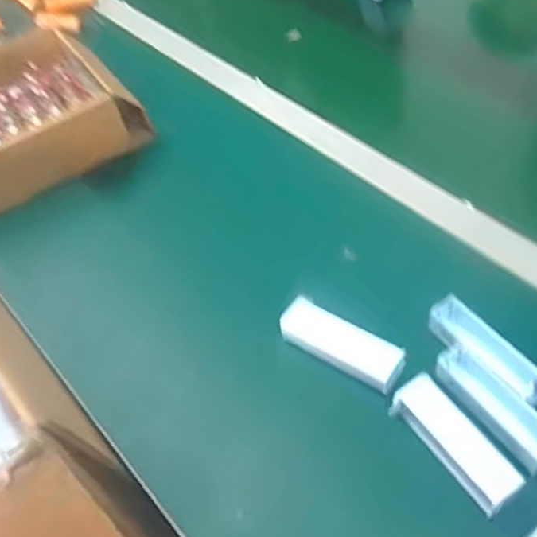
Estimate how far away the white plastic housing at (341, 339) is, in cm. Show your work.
Opposite edges: (282, 313), (399, 377)
Real size ≈ 10.7 cm
Size in pixels = √((399 - 282)² + (377 - 313)²) = 133 px
Focal length ≈ 620 px
Distance from the camera = focal length · real size / size in pixels = 620 · 10.7 / 133 = 49.9 cm
